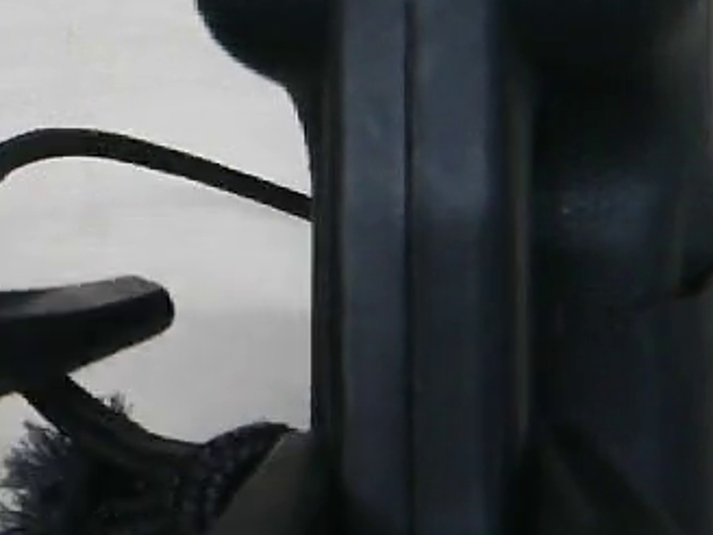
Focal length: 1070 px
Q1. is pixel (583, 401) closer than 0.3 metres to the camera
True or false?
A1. True

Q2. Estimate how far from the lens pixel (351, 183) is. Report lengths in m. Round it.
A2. 0.11

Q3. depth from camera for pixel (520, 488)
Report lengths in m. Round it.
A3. 0.11

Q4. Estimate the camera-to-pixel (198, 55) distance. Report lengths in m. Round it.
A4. 0.37

